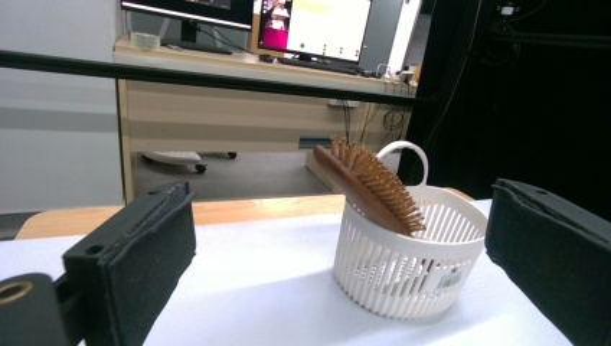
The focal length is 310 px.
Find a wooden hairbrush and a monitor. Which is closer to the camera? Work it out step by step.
Wooden hairbrush: at (372, 186), depth: about 25.5 cm
Monitor: at (309, 28), depth: about 170.2 cm
Comparison: 25.5 < 170.2
Closer: wooden hairbrush
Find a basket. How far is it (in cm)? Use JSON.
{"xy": [401, 273], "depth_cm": 29.0}
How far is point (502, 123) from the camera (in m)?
1.417
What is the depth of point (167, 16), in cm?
149.2
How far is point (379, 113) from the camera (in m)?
1.732
